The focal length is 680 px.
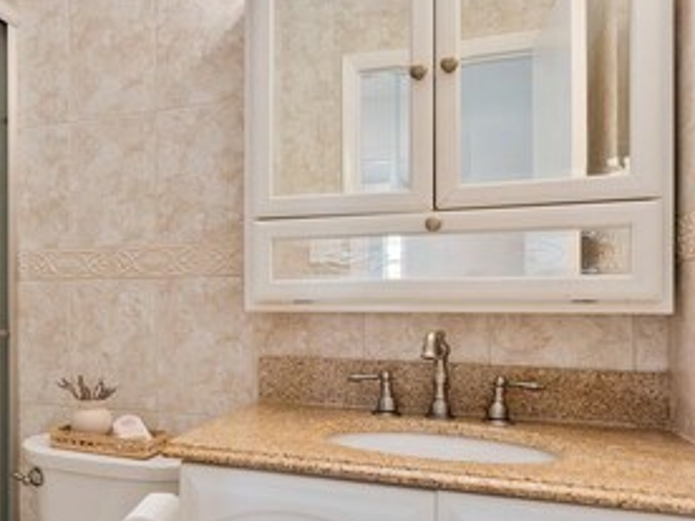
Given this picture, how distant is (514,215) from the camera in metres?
1.44

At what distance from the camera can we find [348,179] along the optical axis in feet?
4.94

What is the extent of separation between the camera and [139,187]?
1.69 metres

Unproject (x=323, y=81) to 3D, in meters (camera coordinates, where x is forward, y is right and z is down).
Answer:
(1.53, -0.07, -0.38)

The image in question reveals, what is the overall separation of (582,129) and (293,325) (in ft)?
2.29

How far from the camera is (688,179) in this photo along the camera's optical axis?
1378 mm

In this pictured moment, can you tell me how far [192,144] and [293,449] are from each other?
2.81 feet

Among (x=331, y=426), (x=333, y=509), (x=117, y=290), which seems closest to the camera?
(x=333, y=509)

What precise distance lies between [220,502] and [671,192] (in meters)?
0.96

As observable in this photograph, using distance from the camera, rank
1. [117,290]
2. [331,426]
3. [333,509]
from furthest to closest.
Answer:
[117,290], [331,426], [333,509]

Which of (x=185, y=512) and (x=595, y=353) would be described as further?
(x=595, y=353)

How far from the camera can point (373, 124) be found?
1507mm

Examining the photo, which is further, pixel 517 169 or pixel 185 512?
pixel 517 169

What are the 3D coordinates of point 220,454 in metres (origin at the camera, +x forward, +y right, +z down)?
(1.11, -0.22, 0.33)

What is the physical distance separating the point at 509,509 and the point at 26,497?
1.34 meters

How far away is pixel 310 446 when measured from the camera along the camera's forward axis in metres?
1.18

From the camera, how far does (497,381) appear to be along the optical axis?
4.99ft

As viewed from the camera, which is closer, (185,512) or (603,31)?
(185,512)

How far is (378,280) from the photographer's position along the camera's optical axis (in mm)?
1494

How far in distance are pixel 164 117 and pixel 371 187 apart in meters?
0.58

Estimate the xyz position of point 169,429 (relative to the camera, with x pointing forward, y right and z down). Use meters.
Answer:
(1.64, -0.45, 0.43)

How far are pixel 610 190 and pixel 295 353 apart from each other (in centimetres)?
70

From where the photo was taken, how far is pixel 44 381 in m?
1.72
